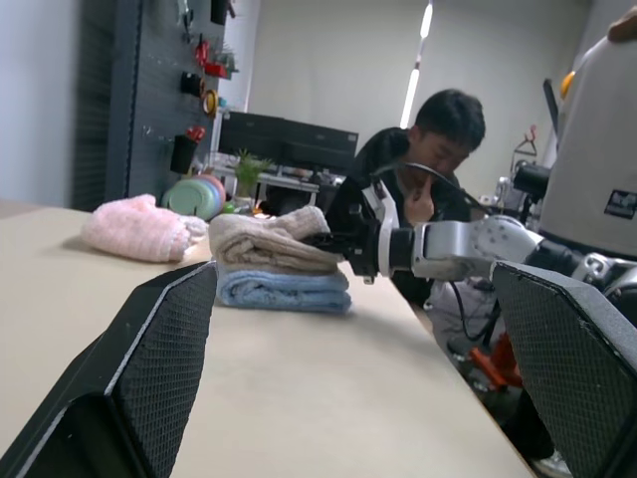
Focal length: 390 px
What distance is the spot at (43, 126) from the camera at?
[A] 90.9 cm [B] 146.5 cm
A
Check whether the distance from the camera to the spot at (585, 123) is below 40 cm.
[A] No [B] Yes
A
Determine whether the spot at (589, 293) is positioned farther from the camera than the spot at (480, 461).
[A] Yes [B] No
B
